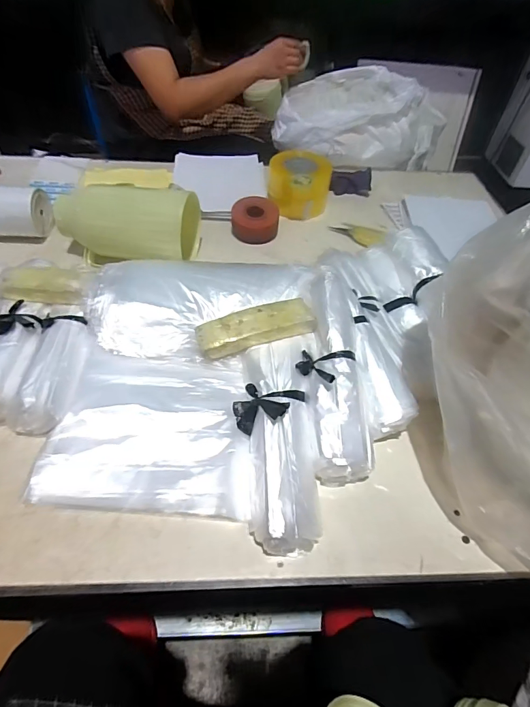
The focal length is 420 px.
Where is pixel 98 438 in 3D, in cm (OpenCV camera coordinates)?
(-21.7, 11.1, 54.2)

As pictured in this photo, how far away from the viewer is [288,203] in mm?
938

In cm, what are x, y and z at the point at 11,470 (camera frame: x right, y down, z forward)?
(-32.0, 14.9, 52.6)

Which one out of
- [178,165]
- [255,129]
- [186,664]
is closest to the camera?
[186,664]

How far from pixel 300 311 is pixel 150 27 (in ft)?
3.270

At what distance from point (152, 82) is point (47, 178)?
365 mm

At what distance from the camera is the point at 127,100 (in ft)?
3.991

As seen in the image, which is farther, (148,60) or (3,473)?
(148,60)

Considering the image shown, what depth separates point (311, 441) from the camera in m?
0.523

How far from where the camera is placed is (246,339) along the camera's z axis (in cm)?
59.8

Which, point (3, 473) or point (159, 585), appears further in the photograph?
point (3, 473)

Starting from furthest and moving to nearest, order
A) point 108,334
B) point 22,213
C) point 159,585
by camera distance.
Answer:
point 22,213 > point 108,334 > point 159,585

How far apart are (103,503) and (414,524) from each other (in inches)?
15.13

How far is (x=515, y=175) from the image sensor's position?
2.142 m

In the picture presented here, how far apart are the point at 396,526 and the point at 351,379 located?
0.192m

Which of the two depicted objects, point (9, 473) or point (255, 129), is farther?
point (255, 129)

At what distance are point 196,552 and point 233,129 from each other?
124.9cm

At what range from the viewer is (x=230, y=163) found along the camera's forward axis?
1073mm

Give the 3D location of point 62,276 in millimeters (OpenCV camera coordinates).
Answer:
(-330, -125, 678)

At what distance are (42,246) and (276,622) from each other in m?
0.889

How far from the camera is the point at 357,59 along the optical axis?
2.045 meters

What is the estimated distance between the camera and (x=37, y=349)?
595mm

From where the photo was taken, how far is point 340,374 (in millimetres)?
562
